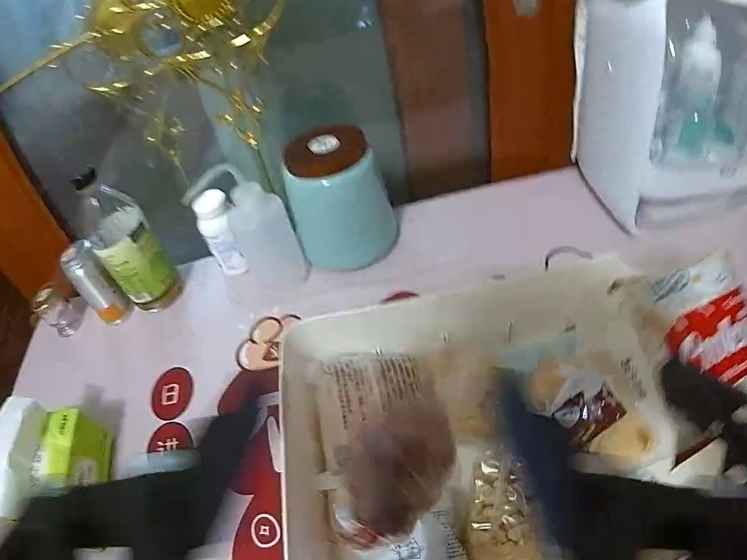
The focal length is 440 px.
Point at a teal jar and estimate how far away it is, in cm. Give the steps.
Location: (343, 214)
Opposite edges: (311, 130), (362, 267)
Size in the image = sqrt((362 - 311)^2 + (267 - 130)^2) = 146 px
Real size ≈ 15.8 cm
Distance = focal length * real size / size in the image = 440 * 15.8 / 146 = 47.6 cm
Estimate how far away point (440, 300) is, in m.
0.337
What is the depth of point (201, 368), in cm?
42.8
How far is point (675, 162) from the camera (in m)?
0.360
